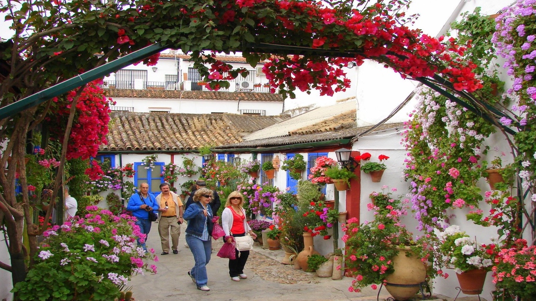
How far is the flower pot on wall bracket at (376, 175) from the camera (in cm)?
893.8
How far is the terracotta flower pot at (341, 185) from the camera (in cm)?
895.3
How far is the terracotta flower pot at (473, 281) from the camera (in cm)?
573.4
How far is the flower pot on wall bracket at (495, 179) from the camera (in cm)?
564.1
